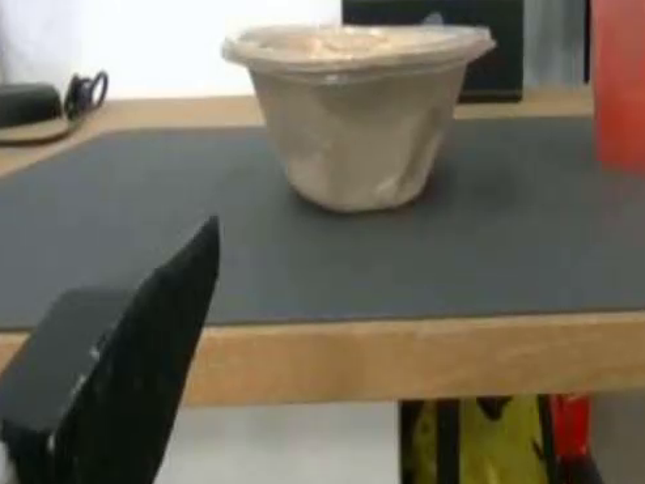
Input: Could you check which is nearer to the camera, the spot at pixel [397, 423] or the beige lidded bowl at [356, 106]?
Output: That would be the beige lidded bowl at [356, 106].
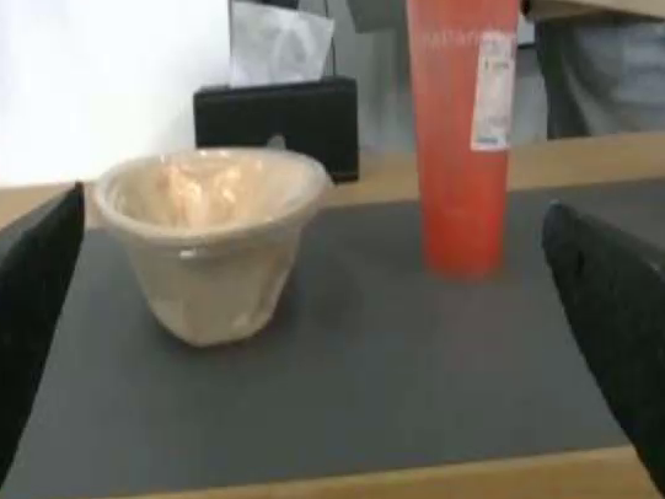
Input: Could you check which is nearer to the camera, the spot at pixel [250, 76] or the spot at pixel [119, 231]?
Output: That would be the spot at pixel [119, 231].
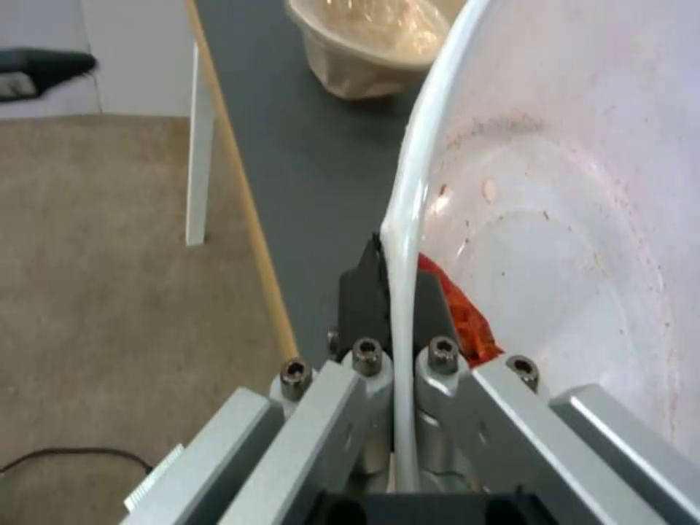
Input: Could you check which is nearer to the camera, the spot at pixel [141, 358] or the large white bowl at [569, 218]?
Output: That would be the large white bowl at [569, 218].
